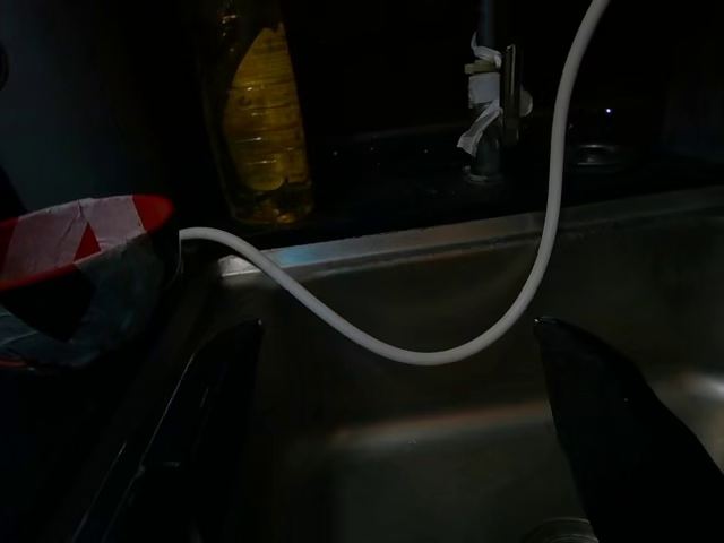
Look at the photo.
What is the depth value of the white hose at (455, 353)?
40.0 cm

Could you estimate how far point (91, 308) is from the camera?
21.6 cm

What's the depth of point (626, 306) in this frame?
43.0 cm

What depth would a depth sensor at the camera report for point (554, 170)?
38.1 cm

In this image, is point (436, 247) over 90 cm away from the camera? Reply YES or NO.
NO

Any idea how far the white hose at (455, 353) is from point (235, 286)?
19.8 cm

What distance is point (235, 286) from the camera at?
39.1 cm

